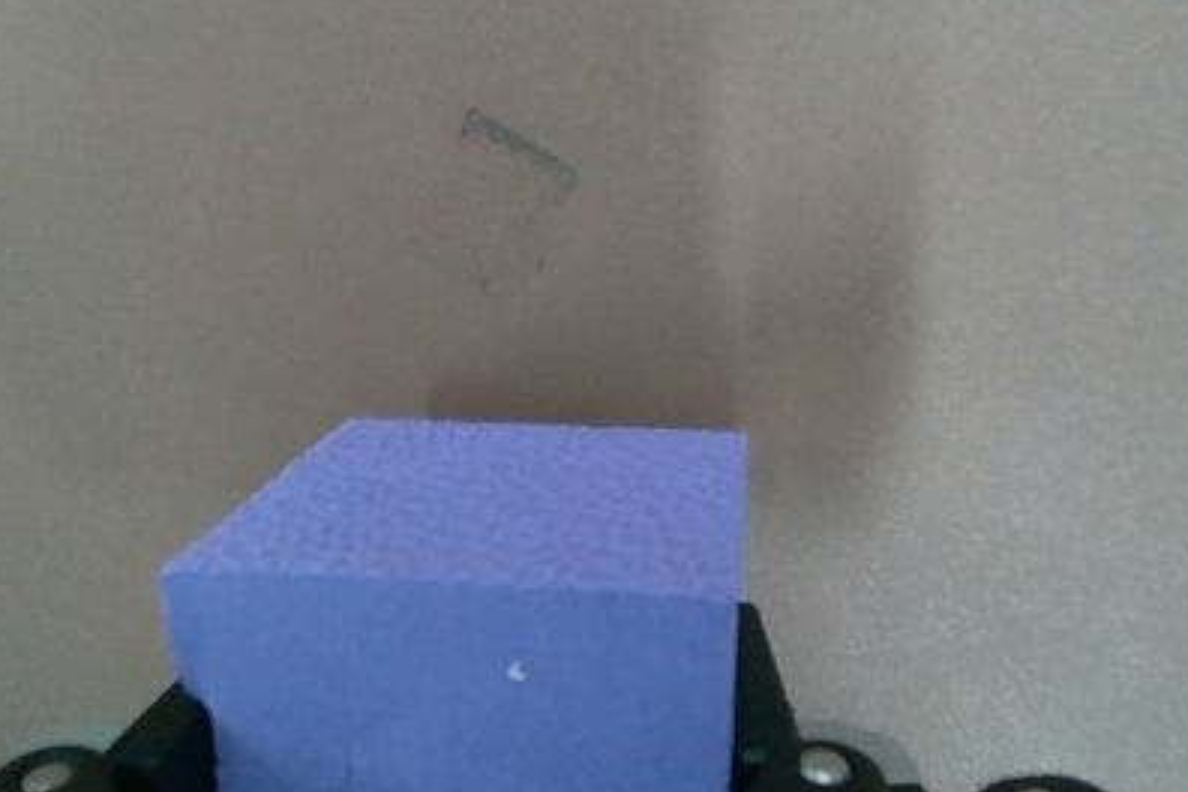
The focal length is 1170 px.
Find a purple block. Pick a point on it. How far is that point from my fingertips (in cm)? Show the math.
Where the fingertips would meet: at (494, 701), depth ≈ 16.4 cm
Purple block: at (454, 640), depth ≈ 11.3 cm
Ahead = object depth - fingertip depth = 11.3 - 16.4 = -5.1 cm
Right of the fingertips ≈ -0.1 cm
Down from the fingertips ≈ -2.5 cm
Distance = √(ahead² + right² + down²) = √((-5.1)² + (-0.1)² + (-2.5)²) = 5.7 cm
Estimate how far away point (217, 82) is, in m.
0.185
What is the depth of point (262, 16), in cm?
18.3
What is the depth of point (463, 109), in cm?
17.9
